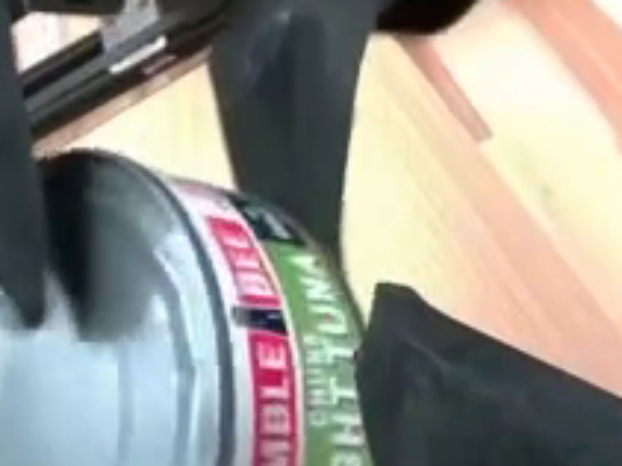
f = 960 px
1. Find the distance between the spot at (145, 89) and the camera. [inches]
Estimated at 29.0 inches.
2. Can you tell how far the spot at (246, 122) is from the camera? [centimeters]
That's 18.2 centimeters.
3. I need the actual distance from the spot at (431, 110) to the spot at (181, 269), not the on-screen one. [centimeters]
The distance is about 49.1 centimeters.
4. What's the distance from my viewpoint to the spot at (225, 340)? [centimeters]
Maybe 13.1 centimeters.
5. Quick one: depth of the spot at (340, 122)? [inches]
About 6.9 inches from the camera.
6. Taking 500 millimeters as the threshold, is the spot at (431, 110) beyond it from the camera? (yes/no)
yes
